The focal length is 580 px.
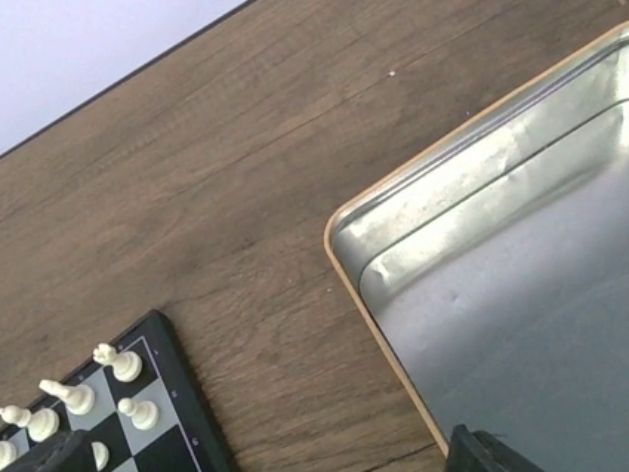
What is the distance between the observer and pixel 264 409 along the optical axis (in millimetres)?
304

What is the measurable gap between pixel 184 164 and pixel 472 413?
274 millimetres

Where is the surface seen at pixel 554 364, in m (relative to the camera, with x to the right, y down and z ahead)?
(0.106, 0.057, 0.263)

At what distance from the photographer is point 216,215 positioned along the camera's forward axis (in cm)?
39.2

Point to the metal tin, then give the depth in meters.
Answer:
(560, 320), 0.272 meters

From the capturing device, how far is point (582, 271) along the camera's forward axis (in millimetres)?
280

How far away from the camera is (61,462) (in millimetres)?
80

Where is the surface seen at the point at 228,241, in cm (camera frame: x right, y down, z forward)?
(-5.6, 0.4, 37.5)

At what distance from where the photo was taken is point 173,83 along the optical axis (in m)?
0.492

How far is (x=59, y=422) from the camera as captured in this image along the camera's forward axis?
33.0cm

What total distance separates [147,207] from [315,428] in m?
0.219

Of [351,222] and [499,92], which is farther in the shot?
[499,92]

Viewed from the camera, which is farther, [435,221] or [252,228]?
[252,228]

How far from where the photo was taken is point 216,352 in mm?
334

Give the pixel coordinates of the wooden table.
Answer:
(234, 201)

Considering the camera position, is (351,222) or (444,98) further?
(444,98)

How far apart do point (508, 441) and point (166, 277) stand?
0.759 ft

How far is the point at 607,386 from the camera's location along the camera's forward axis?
0.250 meters

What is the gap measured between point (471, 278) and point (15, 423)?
0.263 m
